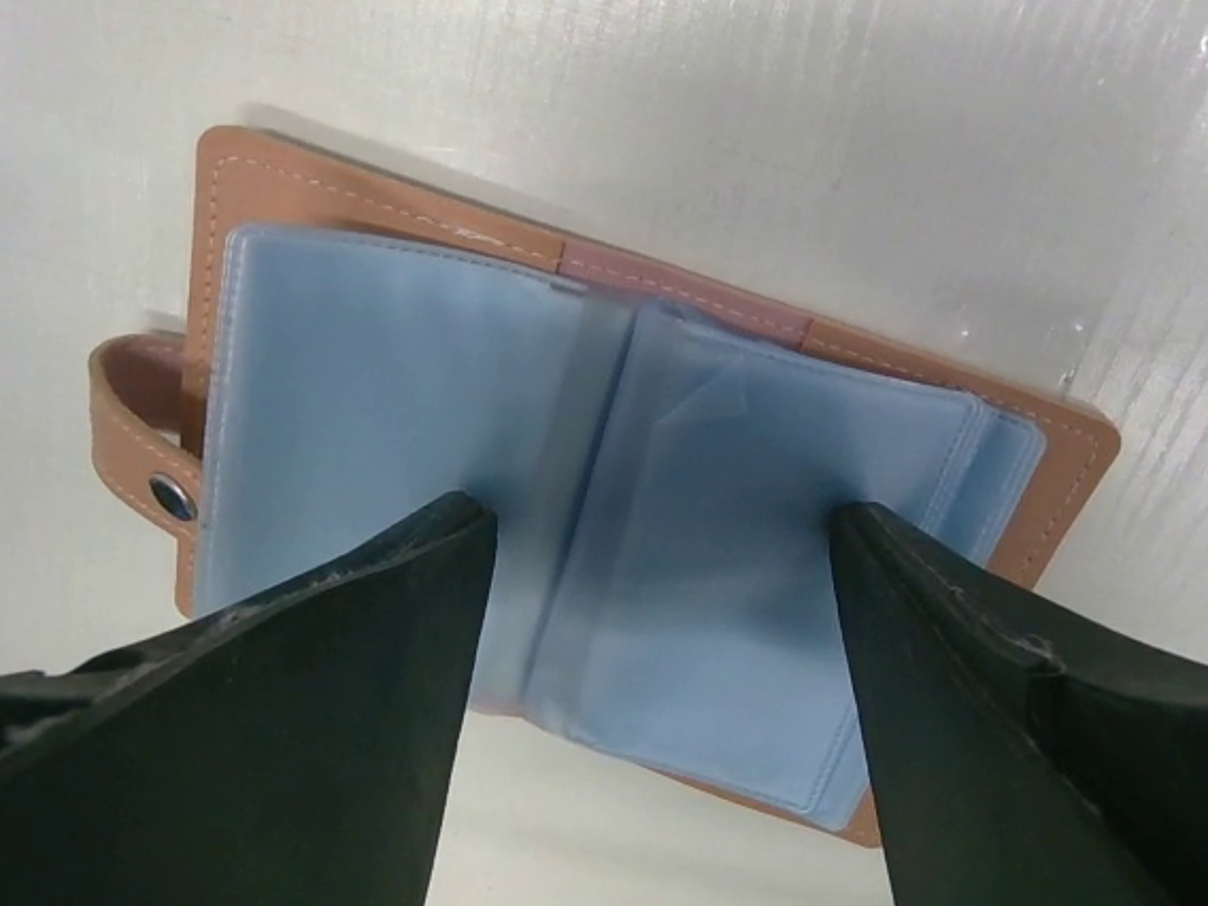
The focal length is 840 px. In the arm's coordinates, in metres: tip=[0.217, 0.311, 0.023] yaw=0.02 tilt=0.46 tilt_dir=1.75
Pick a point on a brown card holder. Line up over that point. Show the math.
Brown card holder: pixel (258, 179)
Where the gripper would land: (661, 517)
Error right in the picture: about -0.067 m
Error up in the picture: about 0.057 m
Picture right, in the arm's axes = (cos(yaw), sin(yaw)) = (cos(0.02), sin(0.02)) = (1.000, 0.020)
Picture up, in the arm's axes = (-sin(yaw), cos(yaw)) = (-0.020, 1.000)
Move = error right * picture right + error up * picture up = -0.067 * (1.000, 0.020) + 0.057 * (-0.020, 1.000) = (-0.068, 0.056) m
Target = tip + move = (0.217, 0.311) + (-0.068, 0.056) = (0.149, 0.367) m
Distance to move = sqrt((-0.068)^2 + 0.056^2) = 0.088 m
Lined up already (within 0.02 m)? 0.088 >= 0.02, so no
